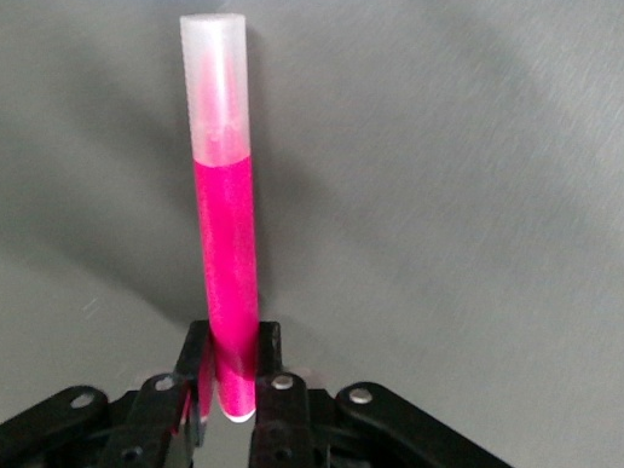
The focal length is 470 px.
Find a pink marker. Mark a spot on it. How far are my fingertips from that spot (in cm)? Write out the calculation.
Where the fingertips would meet: at (236, 369), depth ≈ 16.4 cm
Pink marker: at (224, 260), depth ≈ 13.0 cm
Forward = object depth − fingertip depth = 13.0 − 16.4 = -3.4 cm
Right of the fingertips ≈ -0.1 cm
Down from the fingertips ≈ -4.3 cm
Straight-line distance = √(forward² + right² + down²) = √((-3.4)² + (-0.1)² + (-4.3)²) = 5.5 cm
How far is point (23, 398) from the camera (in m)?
0.214
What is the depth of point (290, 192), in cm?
15.0
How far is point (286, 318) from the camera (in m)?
0.173
